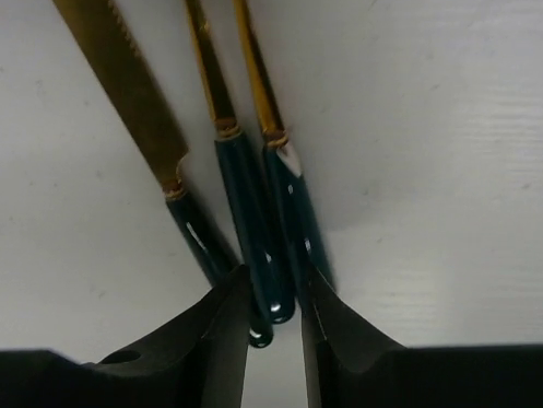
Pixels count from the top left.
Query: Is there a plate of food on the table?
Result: No, there isn't.
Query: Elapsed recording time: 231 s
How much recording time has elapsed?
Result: The elapsed recording time is 231 seconds.
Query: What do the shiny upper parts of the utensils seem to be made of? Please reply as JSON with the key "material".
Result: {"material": "metal"}
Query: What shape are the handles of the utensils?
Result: They are long and slender with rounded ends.
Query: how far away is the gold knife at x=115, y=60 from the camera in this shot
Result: 13 centimetres.
